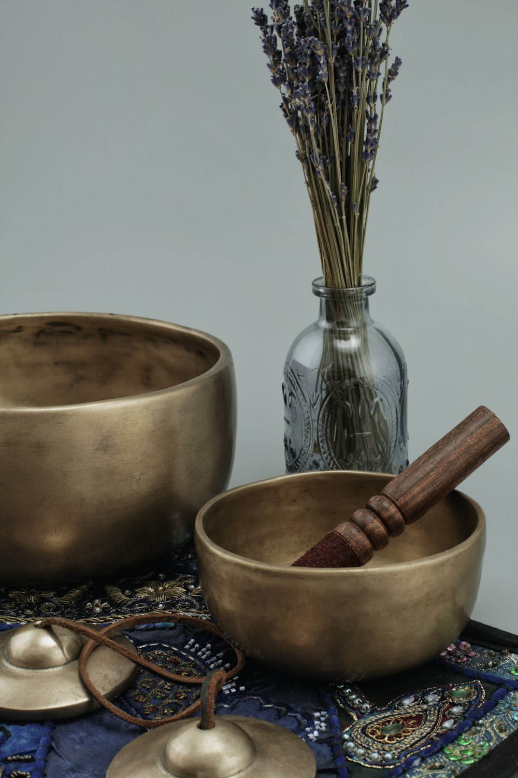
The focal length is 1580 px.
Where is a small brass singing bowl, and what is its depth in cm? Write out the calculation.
Pixel: (336, 599)
Endpoints: (199, 561), (476, 594)
Span in pixels = √((476 - 199)² + (594 - 561)²) = 279 px
Real span ≈ 10.7 cm
Distance from the camera = focal length × real span / span in pixels = 1580 × 10.7 / 279 = 60.6 cm
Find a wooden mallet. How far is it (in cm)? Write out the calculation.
Pixel: (411, 492)
Endpoints: (296, 566), (499, 421)
Span in pixels = √((499 - 296)² + (566 - 421)²) = 249 px
Real span ≈ 10.3 cm
Distance from the camera = focal length × real span / span in pixels = 1580 × 10.3 / 249 = 65.4 cm
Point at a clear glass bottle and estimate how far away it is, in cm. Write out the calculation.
Pixel: (345, 390)
Endpoints: (343, 289), (346, 469)
Span in pixels = √((346 - 343)² + (469 - 289)²) = 180 px
Real span ≈ 8.7 cm
Distance from the camera = focal length × real span / span in pixels = 1580 × 8.7 / 180 = 76.4 cm
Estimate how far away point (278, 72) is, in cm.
72.9
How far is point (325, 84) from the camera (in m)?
0.717
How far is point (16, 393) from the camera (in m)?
0.826
